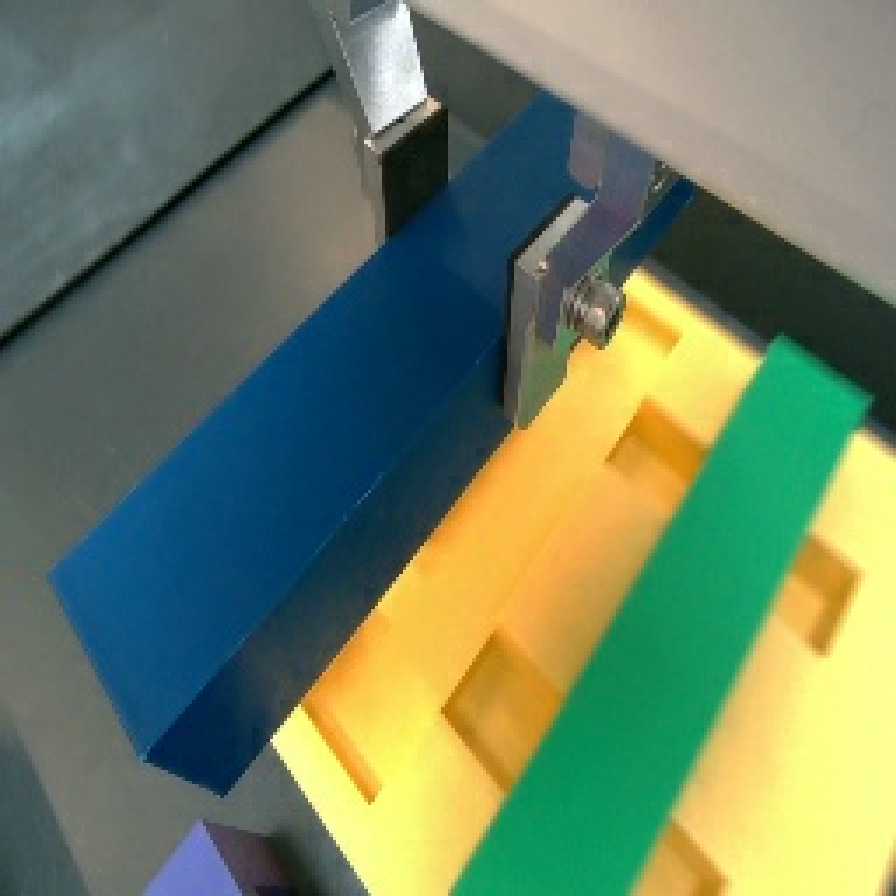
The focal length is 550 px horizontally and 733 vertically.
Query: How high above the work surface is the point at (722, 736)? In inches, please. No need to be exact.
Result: 2 inches
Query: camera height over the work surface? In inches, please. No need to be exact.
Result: 10 inches
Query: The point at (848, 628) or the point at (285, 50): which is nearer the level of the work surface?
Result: The point at (285, 50)
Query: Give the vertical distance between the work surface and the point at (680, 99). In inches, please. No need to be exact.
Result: 8 inches
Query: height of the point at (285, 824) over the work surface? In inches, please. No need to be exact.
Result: 0 inches
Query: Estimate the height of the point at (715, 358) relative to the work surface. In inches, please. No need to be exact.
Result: 2 inches
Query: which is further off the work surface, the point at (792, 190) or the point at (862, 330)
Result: The point at (792, 190)
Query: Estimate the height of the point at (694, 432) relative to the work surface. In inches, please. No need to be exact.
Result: 2 inches
